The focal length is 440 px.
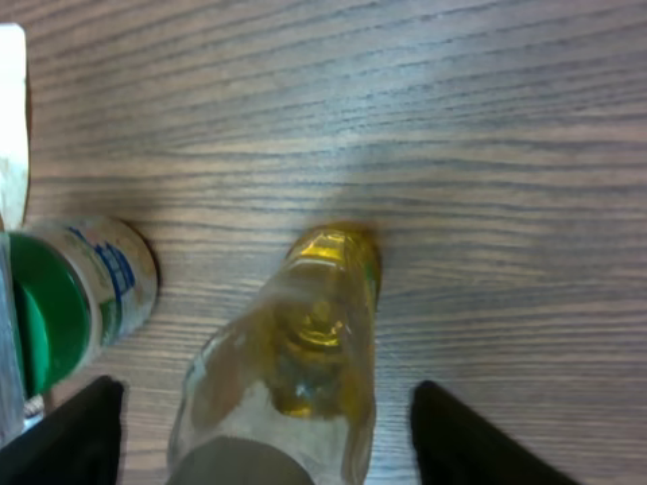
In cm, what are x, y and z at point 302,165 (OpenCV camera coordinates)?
(-1.0, -3.6, 20.4)

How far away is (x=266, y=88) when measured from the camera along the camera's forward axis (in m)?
0.199

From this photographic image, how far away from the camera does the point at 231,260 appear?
0.218 metres

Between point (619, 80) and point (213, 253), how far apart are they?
189mm

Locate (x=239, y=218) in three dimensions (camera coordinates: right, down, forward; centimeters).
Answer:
(-4.2, -1.2, 21.3)

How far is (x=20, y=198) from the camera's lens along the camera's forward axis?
0.223 meters

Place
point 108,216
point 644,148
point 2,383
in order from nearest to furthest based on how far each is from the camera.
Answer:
1. point 2,383
2. point 644,148
3. point 108,216

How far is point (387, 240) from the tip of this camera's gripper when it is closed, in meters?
0.124

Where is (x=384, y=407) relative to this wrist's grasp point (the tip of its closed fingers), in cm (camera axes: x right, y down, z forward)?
(4.1, 4.8, 12.9)

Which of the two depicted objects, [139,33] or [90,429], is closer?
[90,429]

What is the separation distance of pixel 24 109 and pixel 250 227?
0.136 m

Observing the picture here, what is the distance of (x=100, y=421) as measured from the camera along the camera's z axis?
7.4 centimetres

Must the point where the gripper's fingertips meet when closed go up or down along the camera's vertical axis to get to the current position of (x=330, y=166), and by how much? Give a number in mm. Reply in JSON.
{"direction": "up", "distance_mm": 70}

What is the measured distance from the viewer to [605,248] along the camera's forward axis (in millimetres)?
197

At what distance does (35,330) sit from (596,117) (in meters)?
0.230

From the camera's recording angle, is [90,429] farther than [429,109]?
No

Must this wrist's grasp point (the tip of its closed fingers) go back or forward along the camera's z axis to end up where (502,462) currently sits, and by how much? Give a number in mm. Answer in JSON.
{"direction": "back", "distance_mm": 31}

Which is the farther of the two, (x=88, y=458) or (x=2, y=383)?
(x=2, y=383)

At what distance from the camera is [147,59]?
203 mm

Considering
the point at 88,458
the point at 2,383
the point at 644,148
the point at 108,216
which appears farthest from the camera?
the point at 108,216

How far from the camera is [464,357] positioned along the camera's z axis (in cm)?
21.3

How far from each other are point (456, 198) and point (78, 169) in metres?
0.189

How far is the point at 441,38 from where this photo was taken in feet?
0.616

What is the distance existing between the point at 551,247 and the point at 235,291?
0.481 ft

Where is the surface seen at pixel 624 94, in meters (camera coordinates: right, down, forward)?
(0.118, -0.058, 0.185)

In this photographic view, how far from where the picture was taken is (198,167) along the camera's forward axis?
21.0 cm

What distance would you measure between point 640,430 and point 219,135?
0.769ft
